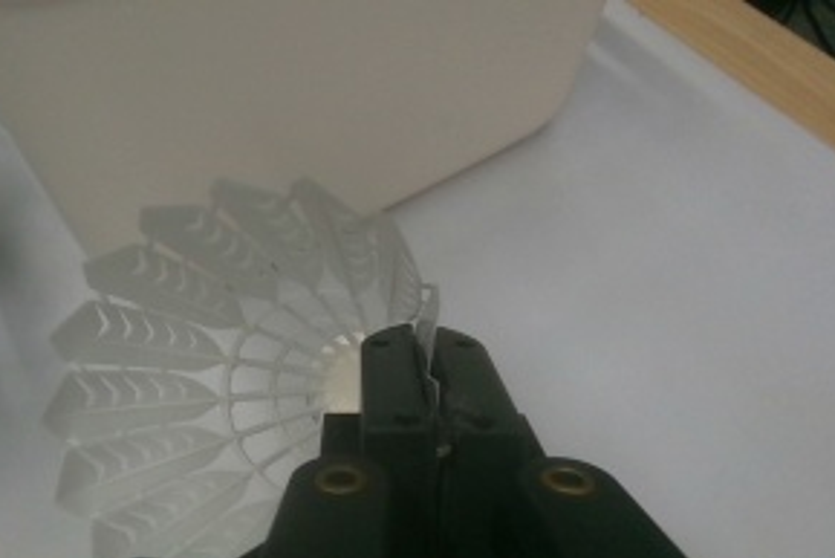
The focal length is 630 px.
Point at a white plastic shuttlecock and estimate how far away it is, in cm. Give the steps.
Location: (209, 345)
Opposite edges: (87, 515), (332, 197)
Size in pixels = √((332 - 87)² + (515 - 197)²) = 401 px
Actual size ≈ 9.9 cm
Depth = focal length · actual size / size in pixels = 630 · 9.9 / 401 = 15.6 cm
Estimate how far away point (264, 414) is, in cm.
16.3
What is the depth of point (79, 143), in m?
0.173
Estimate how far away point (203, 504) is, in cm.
15.3
